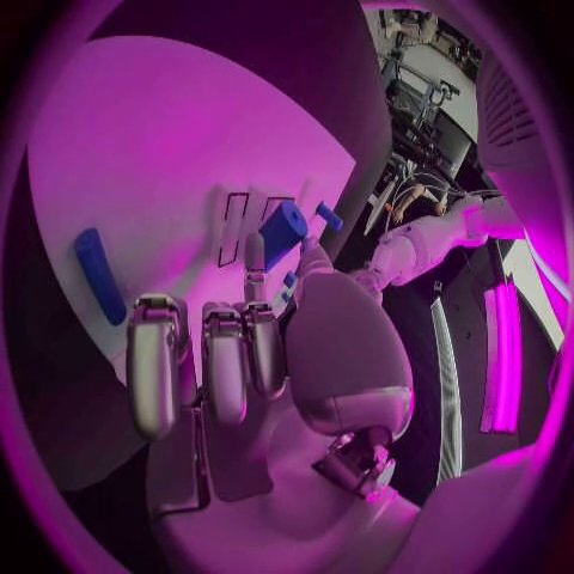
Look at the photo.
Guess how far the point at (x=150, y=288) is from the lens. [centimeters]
Around 9.6 centimeters.
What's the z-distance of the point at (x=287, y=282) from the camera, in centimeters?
Around 30.8 centimeters.
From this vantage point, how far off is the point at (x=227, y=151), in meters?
Around 0.090 meters.
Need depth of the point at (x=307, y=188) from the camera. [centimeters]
Around 19.1 centimeters.
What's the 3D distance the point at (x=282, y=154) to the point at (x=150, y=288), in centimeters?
Around 14.1 centimeters.
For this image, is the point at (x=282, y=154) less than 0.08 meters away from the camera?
No.
